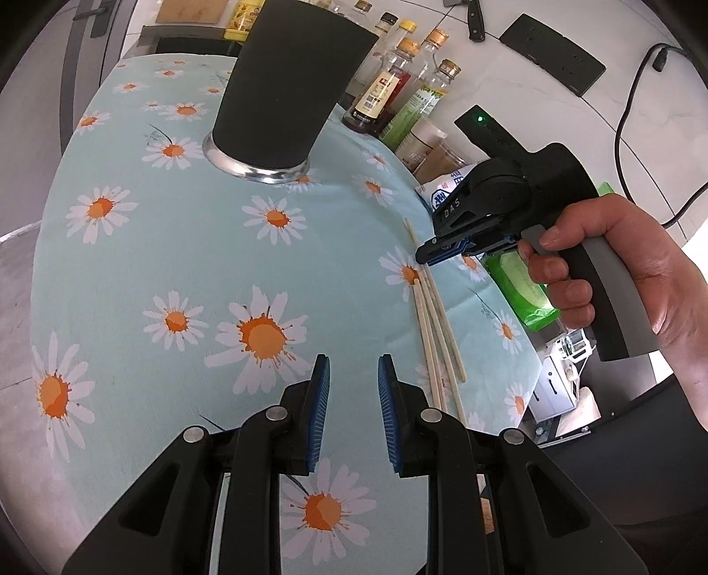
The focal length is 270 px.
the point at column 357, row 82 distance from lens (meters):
0.43
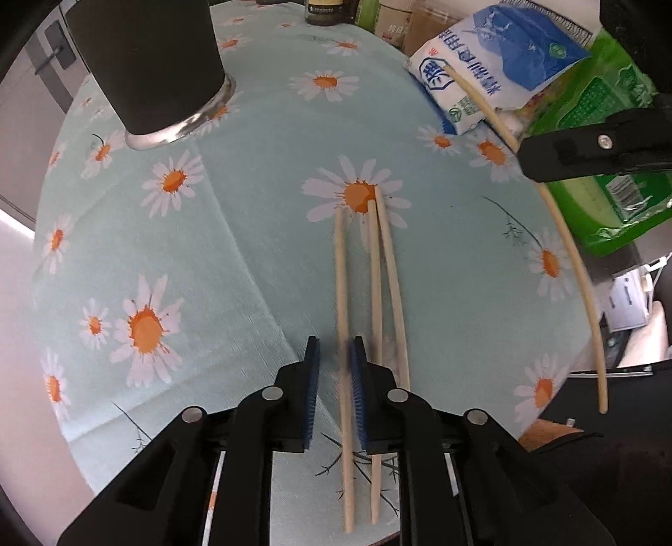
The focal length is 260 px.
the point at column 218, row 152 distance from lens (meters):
0.16
